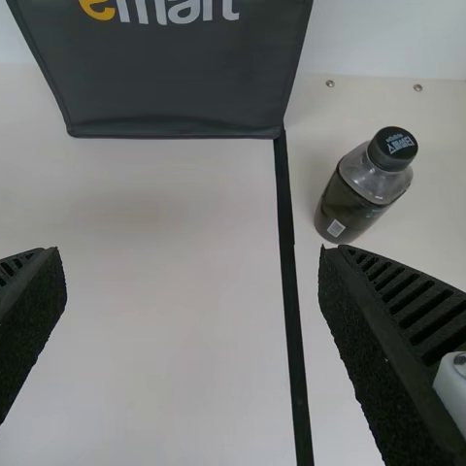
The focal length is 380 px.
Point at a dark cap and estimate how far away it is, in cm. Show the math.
Position in the image: (391, 149)
Opposite edges: (379, 166), (406, 131)
Apparent span = sqrt((406 - 379)**2 + (166 - 131)**2) = 44 px
Physical span ~ 4.1 cm
Depth = focal length * physical span / apparent span = 380 * 4.1 / 44 = 35.4 cm
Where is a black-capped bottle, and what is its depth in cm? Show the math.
Position in the image: (372, 175)
Opposite edges: (341, 159), (389, 207)
Apparent span = sqrt((389 - 341)**2 + (207 - 159)**2) = 68 px
Physical span ~ 6.6 cm
Depth = focal length * physical span / apparent span = 380 * 6.6 / 68 = 36.9 cm
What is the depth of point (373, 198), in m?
0.365
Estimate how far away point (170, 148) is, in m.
0.525
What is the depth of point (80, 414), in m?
0.381
